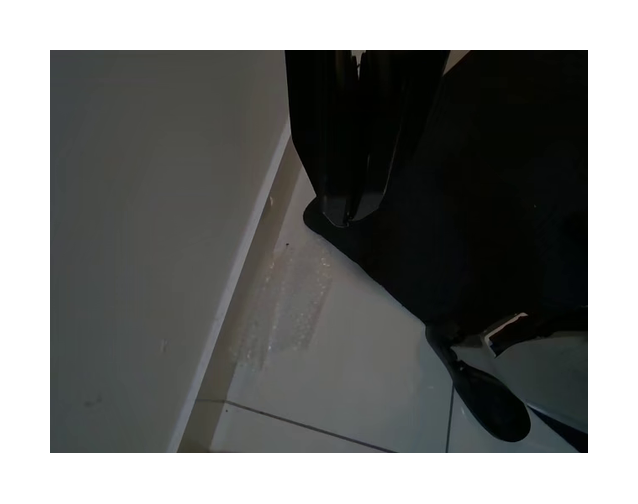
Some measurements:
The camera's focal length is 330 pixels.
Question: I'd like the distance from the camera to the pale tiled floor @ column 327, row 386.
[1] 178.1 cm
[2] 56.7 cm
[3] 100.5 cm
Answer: [2]

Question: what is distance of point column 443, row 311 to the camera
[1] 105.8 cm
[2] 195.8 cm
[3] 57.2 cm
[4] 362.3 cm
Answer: [3]

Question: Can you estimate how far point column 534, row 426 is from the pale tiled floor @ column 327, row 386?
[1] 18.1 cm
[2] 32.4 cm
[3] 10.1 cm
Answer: [2]

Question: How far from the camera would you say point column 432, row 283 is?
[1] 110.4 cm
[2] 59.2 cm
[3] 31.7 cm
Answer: [2]

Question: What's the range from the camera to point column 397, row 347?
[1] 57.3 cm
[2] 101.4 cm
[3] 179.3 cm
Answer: [1]

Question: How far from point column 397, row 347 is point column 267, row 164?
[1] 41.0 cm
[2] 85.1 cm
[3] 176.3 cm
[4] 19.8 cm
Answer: [1]

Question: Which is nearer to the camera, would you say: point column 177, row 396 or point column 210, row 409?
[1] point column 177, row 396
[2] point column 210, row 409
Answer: [1]

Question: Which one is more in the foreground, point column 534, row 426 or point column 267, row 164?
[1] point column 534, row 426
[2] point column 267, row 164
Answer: [1]

